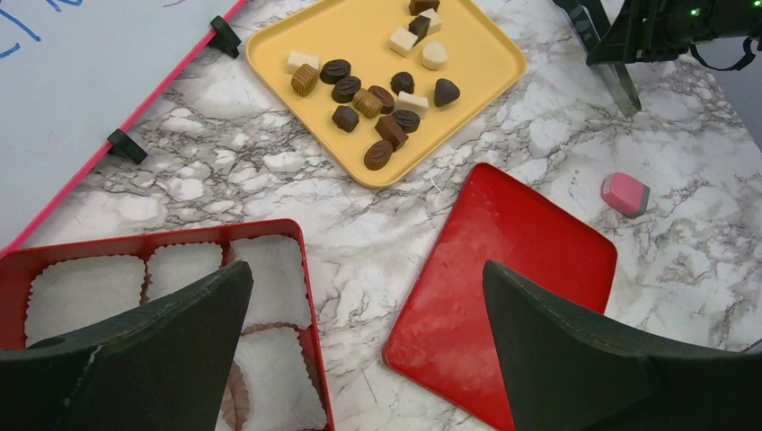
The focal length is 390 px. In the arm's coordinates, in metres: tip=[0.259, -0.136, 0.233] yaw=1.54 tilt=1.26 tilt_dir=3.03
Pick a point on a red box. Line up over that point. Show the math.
Red box: pixel (22, 265)
Spot straight below the gripper: (318, 322)
Error right in the picture ≈ -0.210 m
Error up in the picture ≈ 0.036 m
Picture right, in the arm's axes = (cos(yaw), sin(yaw)) = (cos(1.54), sin(1.54)) = (0.031, 1.000)
Picture up, in the arm's axes = (-sin(yaw), cos(yaw)) = (-1.000, 0.031)
Move = error right · picture right + error up · picture up = -0.210 · (0.031, 1.000) + 0.036 · (-1.000, 0.031) = (-0.043, -0.209) m
Target = tip + move = (0.259, -0.136) + (-0.043, -0.209) = (0.216, -0.345) m
Distance to move = √((-0.043)² + (-0.209)²) = 0.213 m
Lined up before moving (within 0.02 m)? 0.213 ≥ 0.02, so no
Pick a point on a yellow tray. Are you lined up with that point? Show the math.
Yellow tray: pixel (342, 29)
Spot straight below the gripper: (318, 322)
Error right in the picture ≈ 0.013 m
Error up in the picture ≈ 0.343 m
Picture right, in the arm's axes = (cos(yaw), sin(yaw)) = (cos(1.54), sin(1.54)) = (0.031, 1.000)
Picture up, in the arm's axes = (-sin(yaw), cos(yaw)) = (-1.000, 0.031)
Move = error right · picture right + error up · picture up = 0.013 · (0.031, 1.000) + 0.343 · (-1.000, 0.031) = (-0.343, 0.024) m
Target = tip + move = (0.259, -0.136) + (-0.343, 0.024) = (-0.084, -0.112) m
Distance to move = √((-0.343)² + 0.024²) = 0.344 m
Lined up (within 0.02 m)? 0.344 ≥ 0.02, so no
